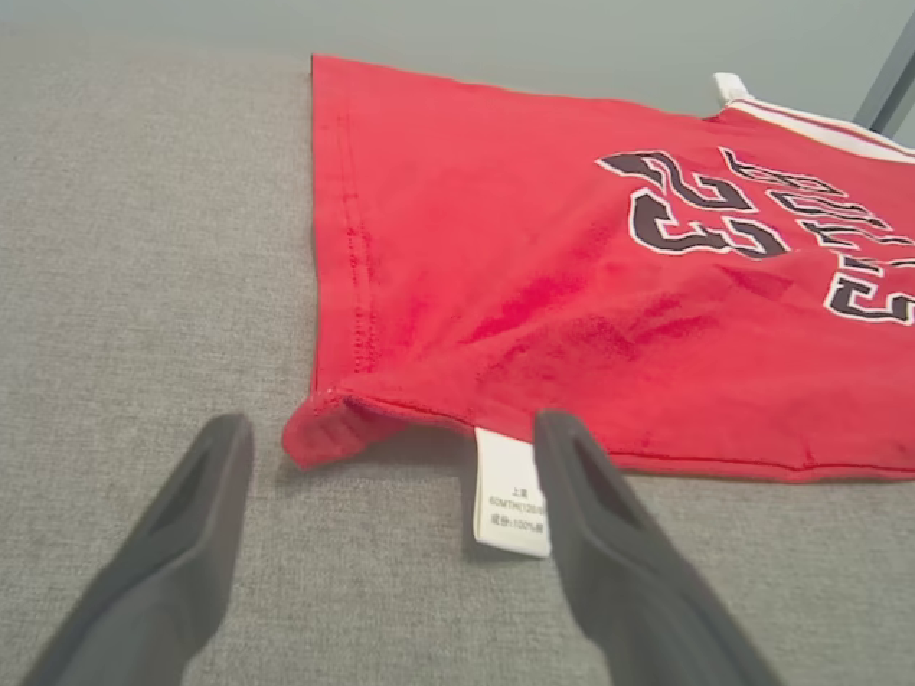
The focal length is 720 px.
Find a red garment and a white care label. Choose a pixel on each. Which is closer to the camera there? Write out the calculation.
Red garment: at (747, 283), depth ≈ 27.4 cm
White care label: at (510, 503), depth ≈ 18.5 cm
Depths: 18.5 < 27.4
Closer to the camera: white care label
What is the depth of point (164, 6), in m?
0.722
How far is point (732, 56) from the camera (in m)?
0.766
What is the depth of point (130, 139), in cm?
31.2
